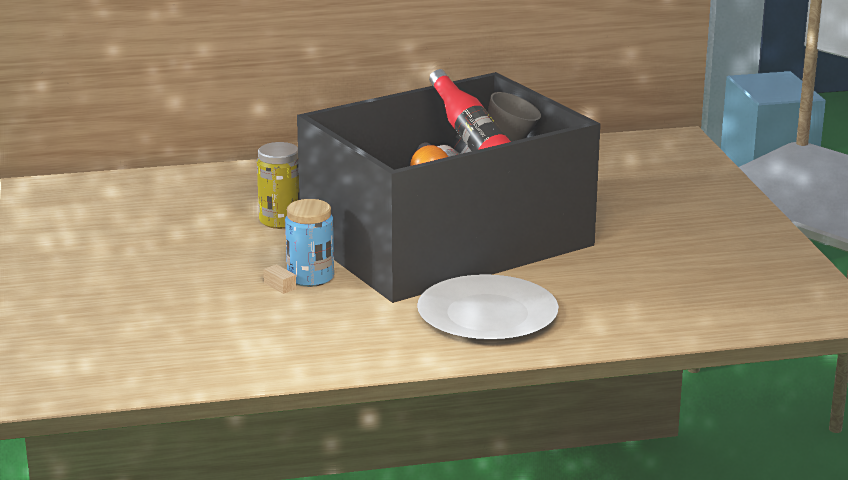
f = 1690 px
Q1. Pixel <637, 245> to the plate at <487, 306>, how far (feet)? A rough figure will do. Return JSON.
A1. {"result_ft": 1}

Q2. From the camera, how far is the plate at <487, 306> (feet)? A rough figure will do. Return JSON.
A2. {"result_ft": 9}

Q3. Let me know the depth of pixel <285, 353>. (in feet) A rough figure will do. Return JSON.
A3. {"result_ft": 8}

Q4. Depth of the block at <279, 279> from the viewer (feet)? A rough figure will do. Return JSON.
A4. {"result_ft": 9}

